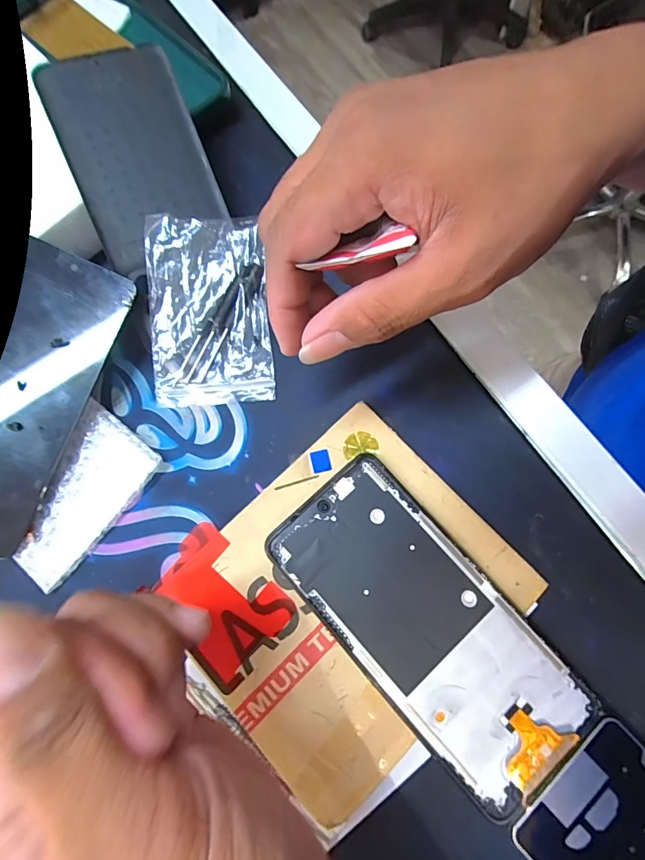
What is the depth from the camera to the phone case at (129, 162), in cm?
23.1
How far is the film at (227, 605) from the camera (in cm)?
21.4
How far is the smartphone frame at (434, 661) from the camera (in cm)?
20.4
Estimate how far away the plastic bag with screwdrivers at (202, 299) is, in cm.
23.7
